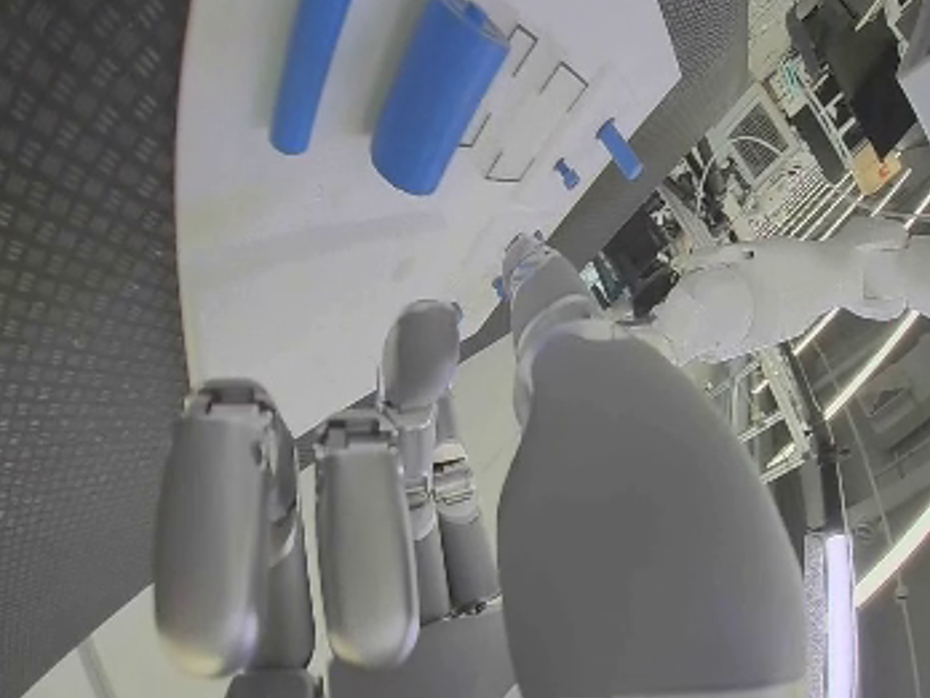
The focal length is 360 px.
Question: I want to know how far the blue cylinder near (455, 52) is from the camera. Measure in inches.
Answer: 3.9 inches

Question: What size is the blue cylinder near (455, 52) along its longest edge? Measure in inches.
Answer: 2.5 inches

